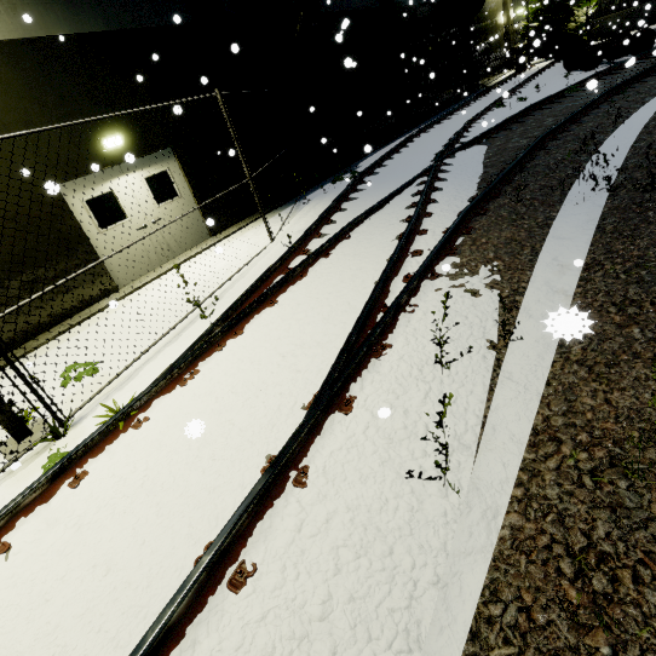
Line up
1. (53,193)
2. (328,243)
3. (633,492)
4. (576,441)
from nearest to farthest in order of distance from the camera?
(633,492) < (576,441) < (53,193) < (328,243)

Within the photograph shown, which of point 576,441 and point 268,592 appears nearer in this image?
point 268,592

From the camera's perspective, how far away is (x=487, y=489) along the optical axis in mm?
2575

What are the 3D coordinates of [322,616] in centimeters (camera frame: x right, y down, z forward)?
(-3, 151, 208)

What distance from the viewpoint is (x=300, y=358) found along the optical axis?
4.14 m

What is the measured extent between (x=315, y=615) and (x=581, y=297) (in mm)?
3672

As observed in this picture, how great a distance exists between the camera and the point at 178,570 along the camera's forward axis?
8.13 feet

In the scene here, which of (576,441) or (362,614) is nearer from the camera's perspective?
(362,614)

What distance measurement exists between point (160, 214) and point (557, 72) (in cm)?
2302

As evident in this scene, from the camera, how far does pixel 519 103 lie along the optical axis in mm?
15597

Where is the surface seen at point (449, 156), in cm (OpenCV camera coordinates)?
(307, -435, 978)

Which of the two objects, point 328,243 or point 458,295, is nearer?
point 458,295

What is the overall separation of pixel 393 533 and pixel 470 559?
43cm

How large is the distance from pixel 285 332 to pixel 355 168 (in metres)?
10.1

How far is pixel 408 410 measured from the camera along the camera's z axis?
3133mm

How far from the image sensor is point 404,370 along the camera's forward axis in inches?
139

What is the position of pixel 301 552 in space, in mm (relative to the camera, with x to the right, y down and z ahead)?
(-160, 1349, 2371)

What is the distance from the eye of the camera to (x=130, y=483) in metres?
3.29

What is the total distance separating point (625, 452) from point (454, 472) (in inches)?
39.6

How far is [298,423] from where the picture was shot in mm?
3300

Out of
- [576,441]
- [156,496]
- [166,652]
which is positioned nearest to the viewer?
[166,652]

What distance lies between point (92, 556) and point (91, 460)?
1105 mm

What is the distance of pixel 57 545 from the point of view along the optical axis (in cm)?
294
